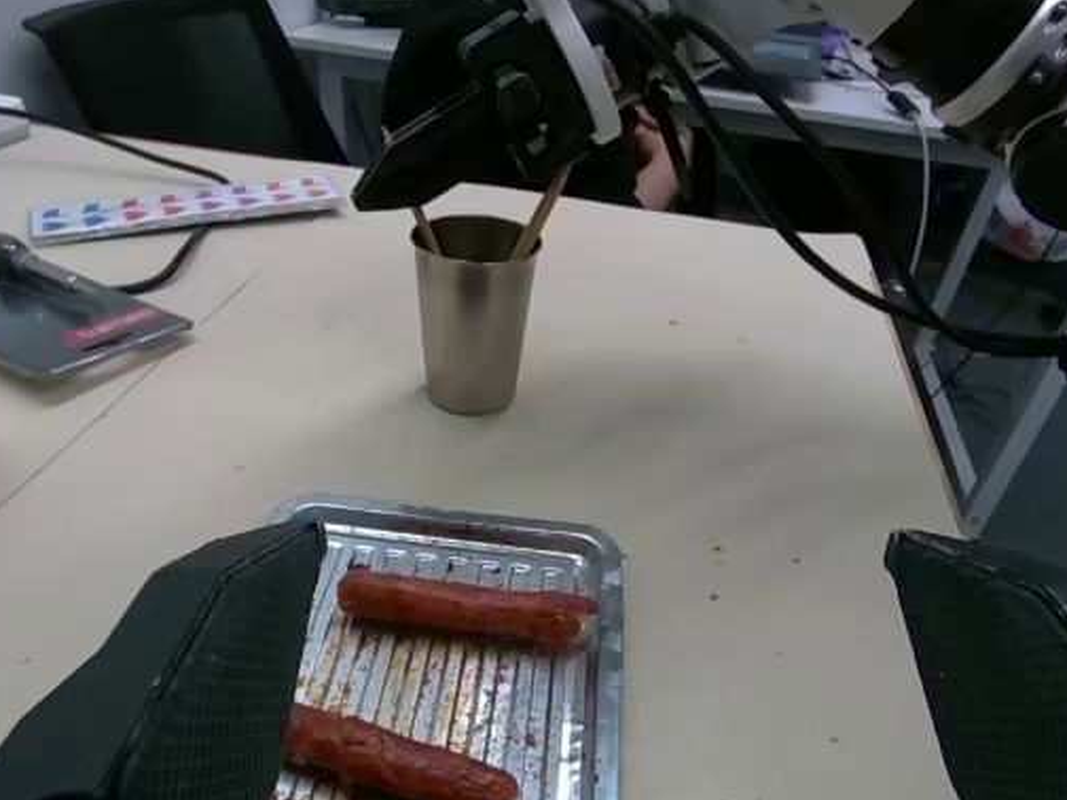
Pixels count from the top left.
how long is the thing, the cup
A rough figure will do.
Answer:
It's about 11 cm long.
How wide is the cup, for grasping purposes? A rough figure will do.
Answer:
5 cm wide.
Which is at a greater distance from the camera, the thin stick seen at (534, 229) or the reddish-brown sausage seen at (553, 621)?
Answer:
The thin stick is more distant.
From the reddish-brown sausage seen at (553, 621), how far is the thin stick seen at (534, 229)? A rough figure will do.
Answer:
Somewhere around 19 cm.
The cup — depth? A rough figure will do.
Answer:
Maybe 40 cm.
